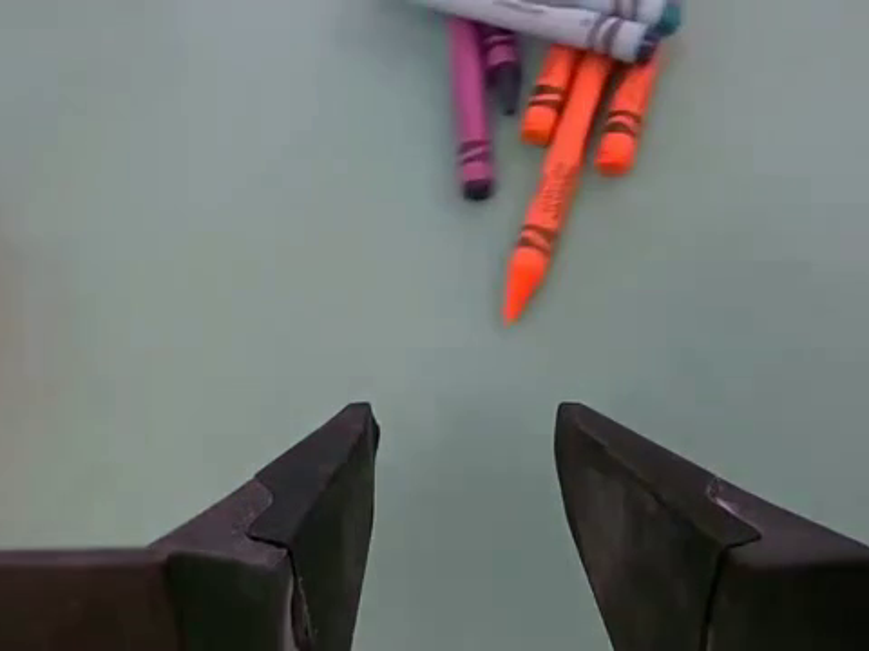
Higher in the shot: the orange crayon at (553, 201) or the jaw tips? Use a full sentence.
In the shot, the orange crayon at (553, 201) appears higher than the jaw tips.

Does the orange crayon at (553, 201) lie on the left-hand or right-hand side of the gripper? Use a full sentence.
With the gripper as reference, the orange crayon at (553, 201) sits to the right.

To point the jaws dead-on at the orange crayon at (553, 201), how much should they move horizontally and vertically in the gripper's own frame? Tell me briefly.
Move 2.4 centimeters right and 3.7 centimeters up.

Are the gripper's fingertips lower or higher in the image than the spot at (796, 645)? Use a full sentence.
In the image, the gripper's fingertips appear higher than the spot at (796, 645).

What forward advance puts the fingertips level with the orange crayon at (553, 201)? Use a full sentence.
The forward distance from the fingertips along the gripper's pointing direction to the orange crayon at (553, 201) is 4.9 centimeters.

